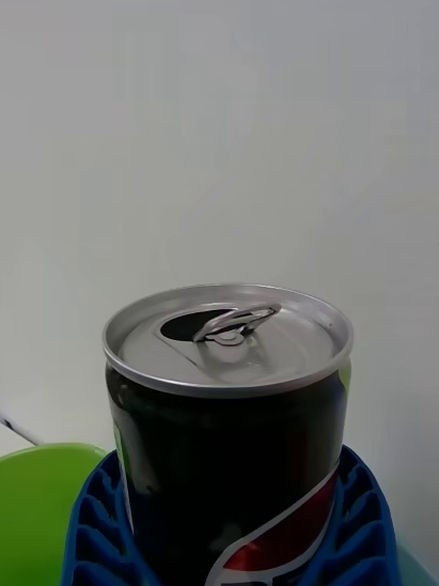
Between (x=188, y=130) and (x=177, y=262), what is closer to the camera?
(x=188, y=130)

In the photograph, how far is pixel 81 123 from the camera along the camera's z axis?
32.0 cm

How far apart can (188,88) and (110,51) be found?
6.8cm

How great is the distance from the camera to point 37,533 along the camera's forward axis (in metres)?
0.328

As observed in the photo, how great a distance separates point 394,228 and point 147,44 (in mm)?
183

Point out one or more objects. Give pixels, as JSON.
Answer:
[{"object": "can", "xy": [228, 413]}]

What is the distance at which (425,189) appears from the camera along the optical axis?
197mm

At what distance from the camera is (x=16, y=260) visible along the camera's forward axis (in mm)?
457

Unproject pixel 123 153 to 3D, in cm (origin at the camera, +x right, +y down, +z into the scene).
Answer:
(-6.9, -10.0, 30.6)

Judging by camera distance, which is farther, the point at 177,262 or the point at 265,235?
the point at 177,262

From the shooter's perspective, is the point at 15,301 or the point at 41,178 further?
the point at 15,301

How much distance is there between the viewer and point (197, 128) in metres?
0.261

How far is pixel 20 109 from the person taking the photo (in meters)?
0.358

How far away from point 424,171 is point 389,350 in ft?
0.329

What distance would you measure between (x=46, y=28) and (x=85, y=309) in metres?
0.231

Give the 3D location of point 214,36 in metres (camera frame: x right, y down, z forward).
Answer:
(-0.003, -0.139, 0.232)

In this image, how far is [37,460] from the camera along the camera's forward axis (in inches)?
12.62

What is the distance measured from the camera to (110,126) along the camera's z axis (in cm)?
30.4
